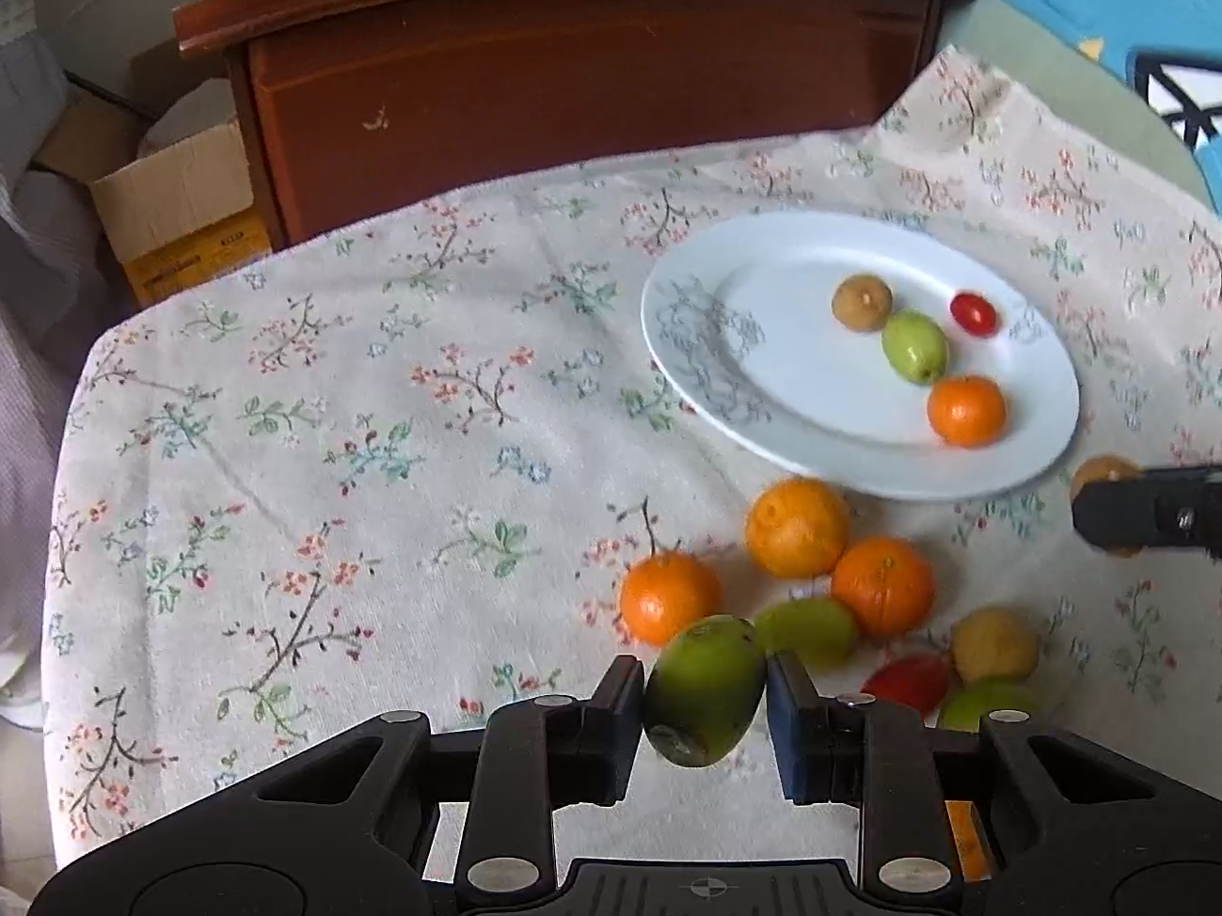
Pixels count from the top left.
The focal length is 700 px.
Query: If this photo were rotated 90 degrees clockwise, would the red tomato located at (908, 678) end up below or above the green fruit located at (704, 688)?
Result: Below
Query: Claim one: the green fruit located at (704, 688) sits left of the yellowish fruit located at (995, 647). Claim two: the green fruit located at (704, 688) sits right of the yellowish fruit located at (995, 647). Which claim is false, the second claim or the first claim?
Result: The second claim
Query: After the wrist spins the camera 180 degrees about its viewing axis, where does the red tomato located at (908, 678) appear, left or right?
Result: Left
